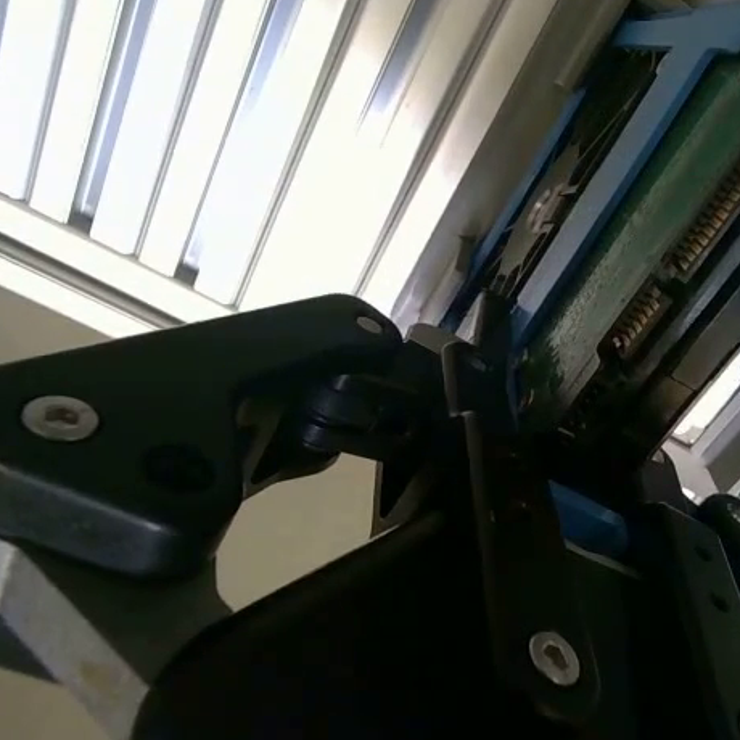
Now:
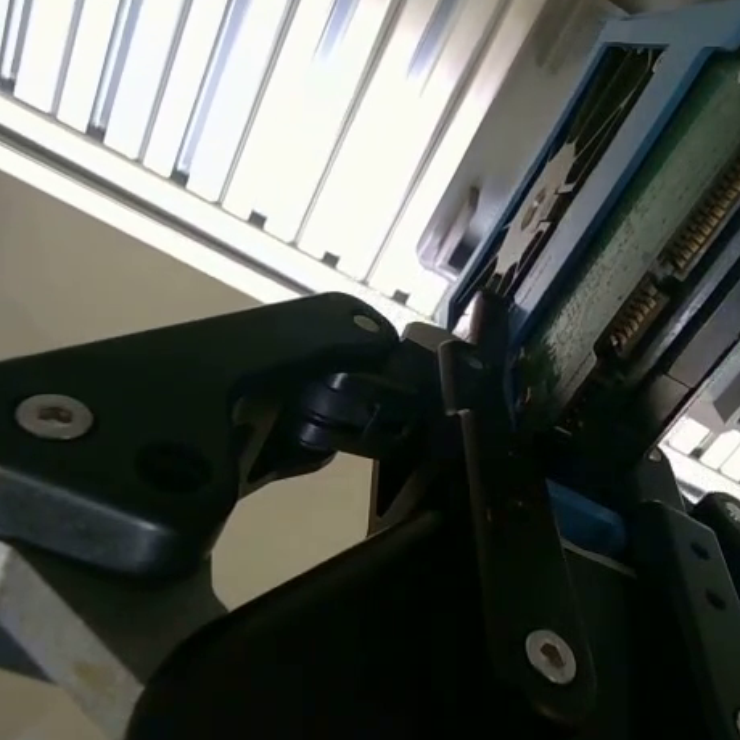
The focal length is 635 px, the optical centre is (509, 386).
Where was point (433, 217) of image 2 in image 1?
[414, 276]
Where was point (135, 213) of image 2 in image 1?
[26, 269]
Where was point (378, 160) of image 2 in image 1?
[341, 202]
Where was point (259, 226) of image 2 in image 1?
[189, 285]
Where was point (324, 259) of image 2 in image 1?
hidden
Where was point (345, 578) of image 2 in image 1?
on the gripper
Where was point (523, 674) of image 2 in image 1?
on the gripper
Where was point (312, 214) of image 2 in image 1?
[257, 271]
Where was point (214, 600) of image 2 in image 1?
on the gripper
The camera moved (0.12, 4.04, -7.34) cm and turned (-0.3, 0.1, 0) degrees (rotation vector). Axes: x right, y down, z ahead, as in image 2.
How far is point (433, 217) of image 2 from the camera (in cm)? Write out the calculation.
Match in image 1: (414, 276)
Lens distortion: small
Without the rotation = (414, 276) rotated by (0.3, -0.1, 0) degrees = (413, 273)
Parallax in y = 273 − 217 = 56 px
Pixels from centre = 273 − 386 = -113 px
Depth = (focal length × move down − pixels from centre × move ahead) / parallax = (635 × 4.04 − (-113) × (-7.34)) / 56 = (2565.4 − 829.42) / 56 = 1735.98 / 56 = 31.0 cm
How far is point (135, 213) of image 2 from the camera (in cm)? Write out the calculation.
Match in image 1: (26, 269)
Lens distortion: small
Without the rotation = (26, 269) rotated by (0.3, -0.1, 0) degrees = (24, 265)
Parallax in x = 24 − 135 = -111 px
Pixels from centre = 24 − 509 = -485 px
Depth = (focal length × move right − pixels from centre × move ahead) / parallax = (635 × 0.12 − (-485) × (-7.34)) / (-111) = (76.2 − 3559.9) / (-111) = -3483.7 / (-111) = 31.4 cm
